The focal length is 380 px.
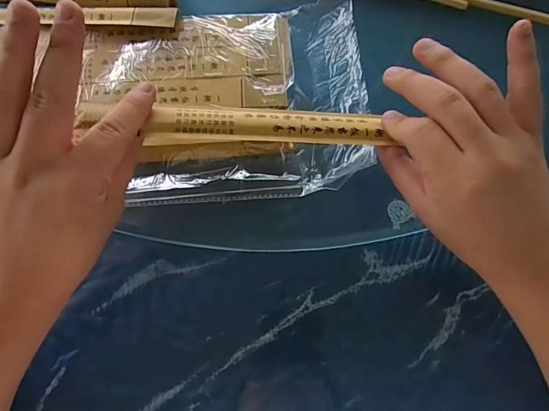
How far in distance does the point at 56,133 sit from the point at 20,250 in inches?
2.81

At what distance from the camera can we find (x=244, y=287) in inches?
12.84

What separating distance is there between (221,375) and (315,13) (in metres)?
0.322

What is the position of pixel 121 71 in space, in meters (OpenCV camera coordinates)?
(-0.126, -0.111, 0.315)

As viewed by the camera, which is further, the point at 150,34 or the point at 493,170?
the point at 150,34

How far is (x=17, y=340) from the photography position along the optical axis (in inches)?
9.55

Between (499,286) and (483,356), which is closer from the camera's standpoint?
(499,286)

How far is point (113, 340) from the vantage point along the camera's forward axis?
1.032ft

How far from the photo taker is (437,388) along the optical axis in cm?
30.3

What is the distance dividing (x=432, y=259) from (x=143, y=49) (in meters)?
0.307

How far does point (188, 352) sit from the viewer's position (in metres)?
0.311

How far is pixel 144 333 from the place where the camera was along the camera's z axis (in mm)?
316

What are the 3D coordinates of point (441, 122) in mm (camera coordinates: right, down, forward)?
(99, -50, 227)

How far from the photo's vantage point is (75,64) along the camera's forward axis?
20.4 cm

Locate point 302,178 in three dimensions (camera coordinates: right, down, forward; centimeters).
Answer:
(2.2, -2.2, 30.6)

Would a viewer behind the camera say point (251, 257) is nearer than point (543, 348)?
No

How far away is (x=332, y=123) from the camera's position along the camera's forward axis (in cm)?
26.6

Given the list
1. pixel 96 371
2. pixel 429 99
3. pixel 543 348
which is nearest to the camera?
pixel 429 99

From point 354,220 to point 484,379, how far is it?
16.6cm

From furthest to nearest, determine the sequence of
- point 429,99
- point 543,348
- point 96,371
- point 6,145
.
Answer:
point 96,371
point 543,348
point 429,99
point 6,145

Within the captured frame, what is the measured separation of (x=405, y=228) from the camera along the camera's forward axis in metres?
0.306

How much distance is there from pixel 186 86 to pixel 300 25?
121mm

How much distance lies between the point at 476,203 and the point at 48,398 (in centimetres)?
34.2
